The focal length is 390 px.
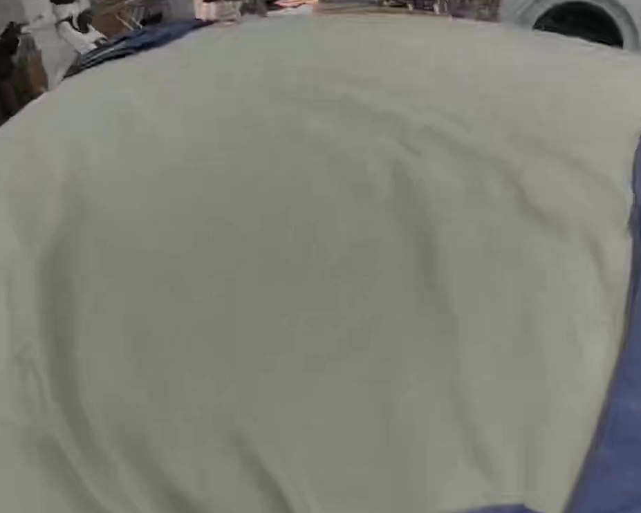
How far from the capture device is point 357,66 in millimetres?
400

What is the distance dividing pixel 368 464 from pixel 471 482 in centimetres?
3.1

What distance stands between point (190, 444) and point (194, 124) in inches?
10.53

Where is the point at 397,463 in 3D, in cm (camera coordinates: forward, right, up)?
(10.1, 2.2, -6.0)

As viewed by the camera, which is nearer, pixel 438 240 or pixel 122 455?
pixel 122 455

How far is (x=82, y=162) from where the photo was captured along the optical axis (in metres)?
0.305

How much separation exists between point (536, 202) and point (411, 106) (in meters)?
0.144

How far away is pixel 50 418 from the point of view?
129 mm

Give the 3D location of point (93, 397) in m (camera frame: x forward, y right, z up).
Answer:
(0.133, -0.091, -0.048)

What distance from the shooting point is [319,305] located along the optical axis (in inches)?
5.87

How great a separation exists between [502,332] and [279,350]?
8.1 cm

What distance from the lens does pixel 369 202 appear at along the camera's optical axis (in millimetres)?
196

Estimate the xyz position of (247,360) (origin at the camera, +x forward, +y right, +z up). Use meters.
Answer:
(0.135, -0.026, -0.036)

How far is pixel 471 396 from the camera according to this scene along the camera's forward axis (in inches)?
4.44

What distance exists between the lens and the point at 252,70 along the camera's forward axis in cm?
42.1

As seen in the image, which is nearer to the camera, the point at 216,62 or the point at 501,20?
the point at 216,62

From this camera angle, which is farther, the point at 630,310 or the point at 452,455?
the point at 630,310

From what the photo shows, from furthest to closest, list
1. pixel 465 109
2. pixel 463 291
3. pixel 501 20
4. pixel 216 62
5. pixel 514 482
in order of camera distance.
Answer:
pixel 501 20, pixel 216 62, pixel 465 109, pixel 463 291, pixel 514 482

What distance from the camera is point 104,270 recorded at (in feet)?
0.614

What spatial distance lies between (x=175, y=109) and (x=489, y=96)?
280mm

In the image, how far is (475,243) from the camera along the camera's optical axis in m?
0.166

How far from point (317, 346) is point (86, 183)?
9.52 inches

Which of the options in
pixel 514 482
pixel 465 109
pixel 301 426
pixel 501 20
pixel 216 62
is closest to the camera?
pixel 514 482
